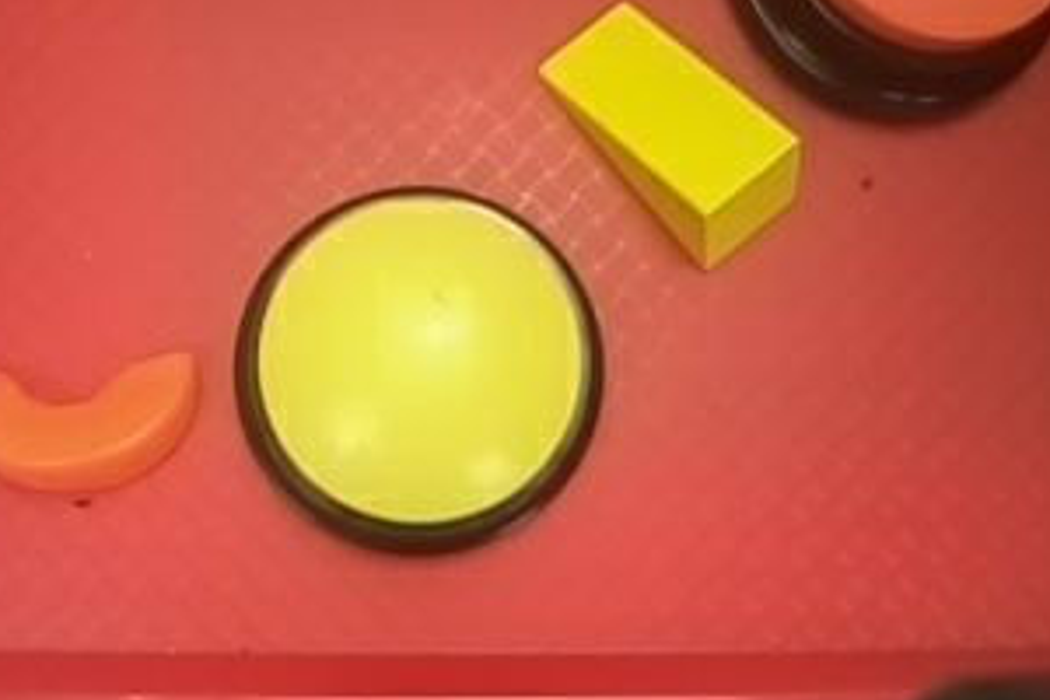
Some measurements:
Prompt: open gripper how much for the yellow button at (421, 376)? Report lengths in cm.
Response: 7.9

